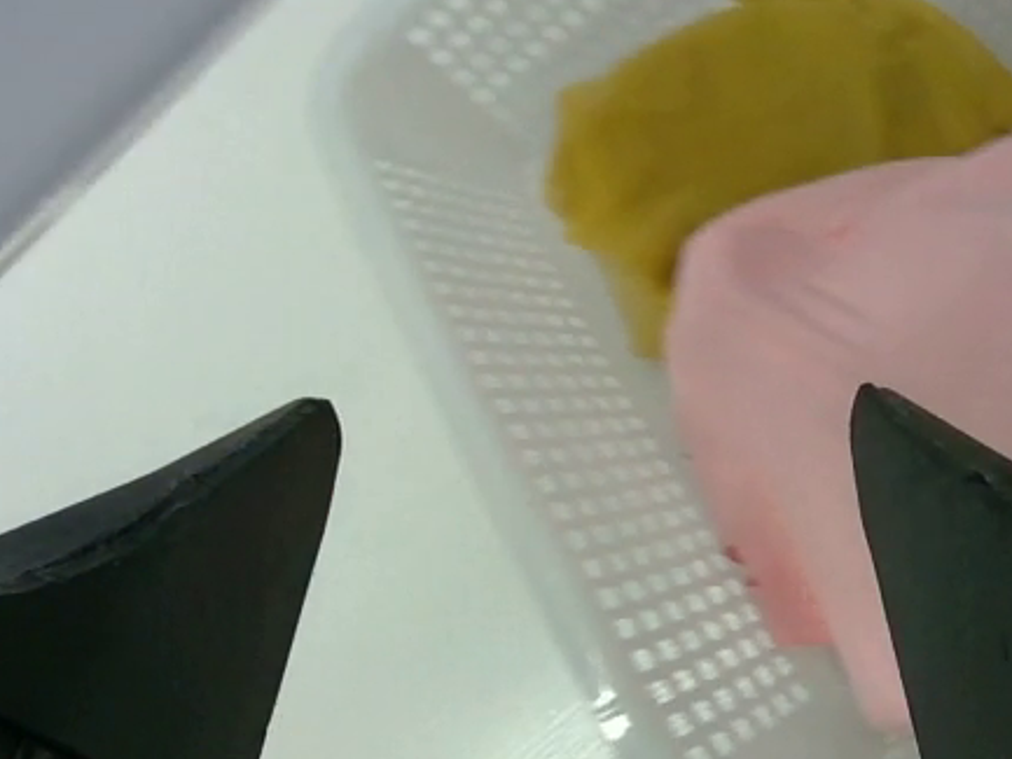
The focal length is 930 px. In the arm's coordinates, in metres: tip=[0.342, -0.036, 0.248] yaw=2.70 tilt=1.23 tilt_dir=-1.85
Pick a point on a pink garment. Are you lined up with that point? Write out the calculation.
Pink garment: at (947, 335)
Spot straight below the gripper: (810, 497)
Gap right in the picture ≈ 0.046 m
Gap up in the picture ≈ 0.041 m
Picture right, in the arm's axes = (cos(yaw), sin(yaw)) = (cos(2.70), sin(2.70)) = (-0.904, 0.427)
Picture up, in the arm's axes = (-sin(yaw), cos(yaw)) = (-0.427, -0.904)
Move = gap right × picture right + gap up × picture up = 0.046 × (-0.904, 0.427) + 0.041 × (-0.427, -0.904) = (-0.059, -0.017) m
New position = tip + move = (0.342, -0.036) + (-0.059, -0.017) = (0.283, -0.053) m
Length of the move = √((-0.059)² + (-0.017)²) = 0.061 m
Lined up (within 0.02 m)? 0.061 ≥ 0.02, so no
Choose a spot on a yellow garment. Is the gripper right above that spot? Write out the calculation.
Yellow garment: at (784, 103)
Spot straight below the gripper: (810, 497)
Gap right in the picture ≈ 0.000 m
Gap up in the picture ≈ 0.133 m
Picture right, in the arm's axes = (cos(yaw), sin(yaw)) = (cos(2.70), sin(2.70)) = (-0.904, 0.427)
Picture up, in the arm's axes = (-sin(yaw), cos(yaw)) = (-0.427, -0.904)
Move = gap right × picture right + gap up × picture up = 0.000 × (-0.904, 0.427) + 0.133 × (-0.427, -0.904) = (-0.057, -0.120) m
New position = tip + move = (0.342, -0.036) + (-0.057, -0.120) = (0.285, -0.156) m
Length of the move = √((-0.057)² + (-0.120)²) = 0.133 m
Lined up (within 0.02 m)? 0.133 ≥ 0.02, so no
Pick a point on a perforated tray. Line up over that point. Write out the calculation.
Perforated tray: at (459, 33)
Spot straight below the gripper: (810, 497)
Gap right in the picture ≈ -0.123 m
Gap up in the picture ≈ 0.185 m
Picture right, in the arm's axes = (cos(yaw), sin(yaw)) = (cos(2.70), sin(2.70)) = (-0.904, 0.427)
Picture up, in the arm's axes = (-sin(yaw), cos(yaw)) = (-0.427, -0.904)
Move = gap right × picture right + gap up × picture up = -0.123 × (-0.904, 0.427) + 0.185 × (-0.427, -0.904) = (0.032, -0.220) m
New position = tip + move = (0.342, -0.036) + (0.032, -0.220) = (0.374, -0.256) m
Length of the move = √(0.032² + (-0.220)²) = 0.222 m
Already lined up (within 0.02 m)? 0.222 ≥ 0.02, so no
